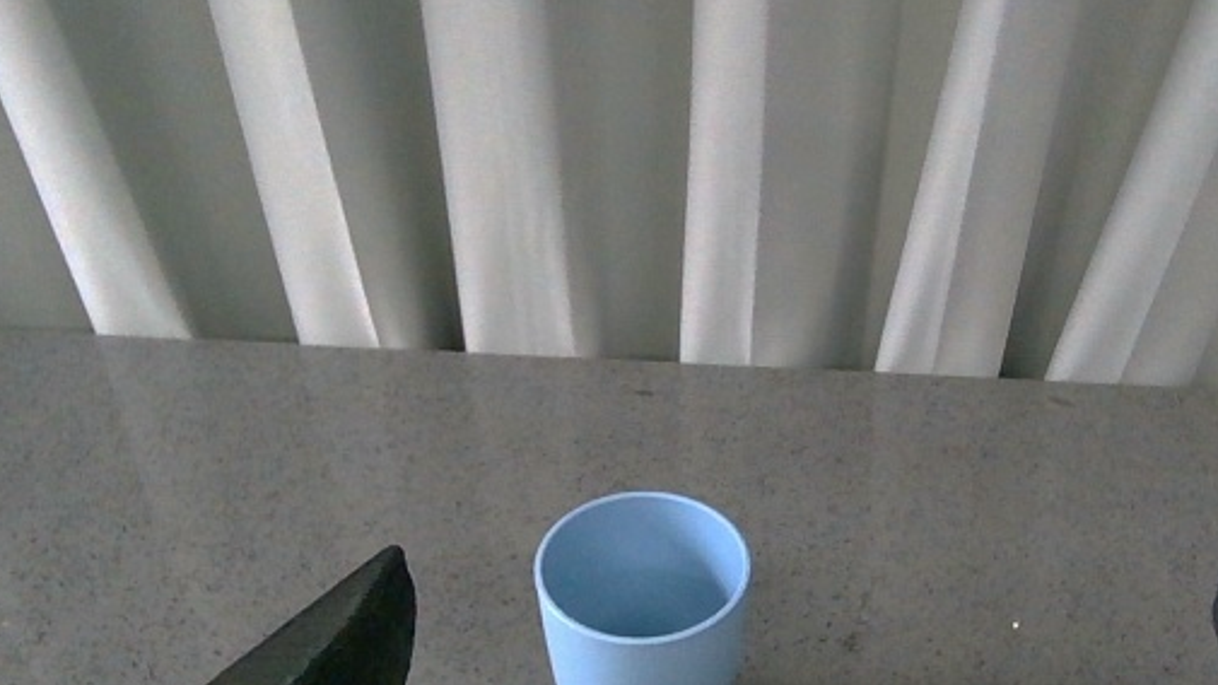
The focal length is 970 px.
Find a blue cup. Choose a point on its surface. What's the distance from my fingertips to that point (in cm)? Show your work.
Where the fingertips would meet: at (799, 583), depth ≈ 10.2 cm
Blue cup: at (637, 570), depth ≈ 40.0 cm
Ahead = object depth - fingertip depth = 40.0 - 10.2 = 29.8 cm
Right of the fingertips ≈ -4.1 cm
Down from the fingertips ≈ 5.7 cm
Total distance = √(ahead² + right² + down²) = √(29.8² + (-4.1)² + 5.7²) = 30.6 cm
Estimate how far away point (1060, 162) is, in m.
0.596
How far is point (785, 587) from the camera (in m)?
0.487
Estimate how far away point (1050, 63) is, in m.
0.528
